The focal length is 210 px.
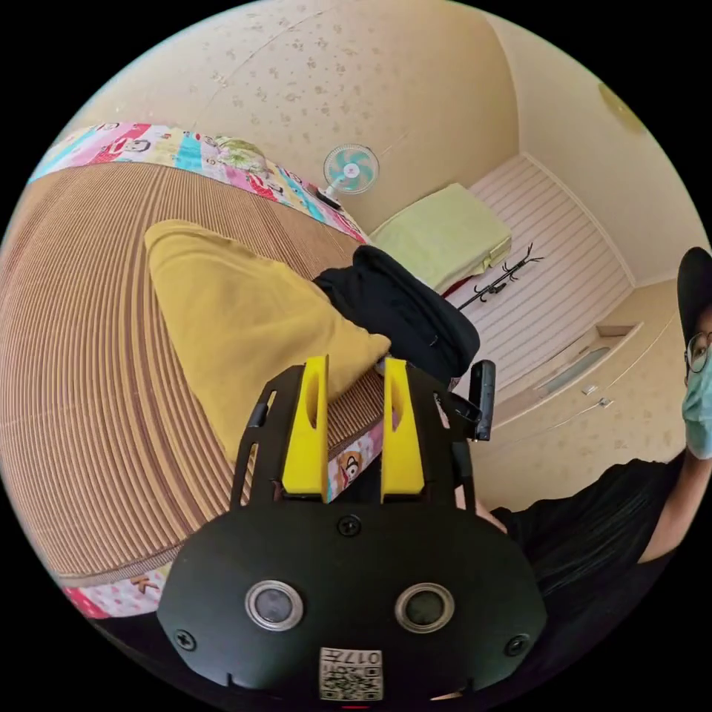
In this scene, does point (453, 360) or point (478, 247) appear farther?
point (478, 247)

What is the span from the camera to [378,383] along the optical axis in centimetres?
48.8

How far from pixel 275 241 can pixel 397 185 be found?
6.645 ft

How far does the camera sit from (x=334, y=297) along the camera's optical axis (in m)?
0.488

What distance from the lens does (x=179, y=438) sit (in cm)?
16.8

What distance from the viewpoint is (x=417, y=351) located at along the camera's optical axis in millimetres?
491

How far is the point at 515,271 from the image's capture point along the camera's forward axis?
2052 millimetres

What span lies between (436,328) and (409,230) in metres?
2.167

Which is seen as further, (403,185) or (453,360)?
(403,185)

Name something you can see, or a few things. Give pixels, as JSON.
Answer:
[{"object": "black sleeve", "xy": [586, 519]}, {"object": "yellow long sleeve", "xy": [237, 320]}, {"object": "striped bed mat", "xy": [81, 348]}, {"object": "small fan", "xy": [351, 169]}]

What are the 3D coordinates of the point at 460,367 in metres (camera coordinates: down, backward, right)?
(0.008, -0.521, 0.272)

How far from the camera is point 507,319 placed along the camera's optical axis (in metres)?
2.242

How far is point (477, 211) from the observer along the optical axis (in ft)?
5.813

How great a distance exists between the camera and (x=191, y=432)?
0.596 ft

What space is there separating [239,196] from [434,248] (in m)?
2.064

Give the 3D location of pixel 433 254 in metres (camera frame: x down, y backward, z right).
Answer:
(-1.202, -2.032, 0.816)

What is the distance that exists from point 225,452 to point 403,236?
8.419ft

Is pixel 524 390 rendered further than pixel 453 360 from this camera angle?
Yes
